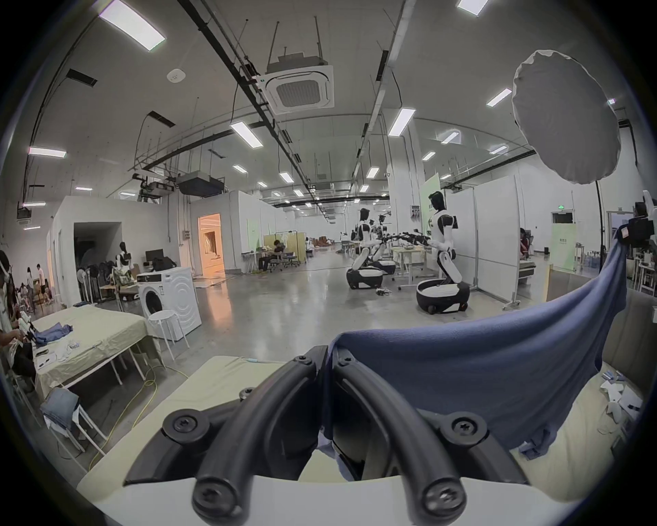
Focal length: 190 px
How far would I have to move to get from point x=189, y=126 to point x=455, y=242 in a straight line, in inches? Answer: Looks like 321 in.
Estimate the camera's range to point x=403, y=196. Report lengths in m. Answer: Close to 5.60 m.
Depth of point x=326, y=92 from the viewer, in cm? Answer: Approximately 219 cm.
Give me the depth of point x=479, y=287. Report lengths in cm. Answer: I'd estimate 274 cm.
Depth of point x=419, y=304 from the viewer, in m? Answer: Around 2.44 m.
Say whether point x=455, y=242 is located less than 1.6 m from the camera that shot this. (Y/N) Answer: N.
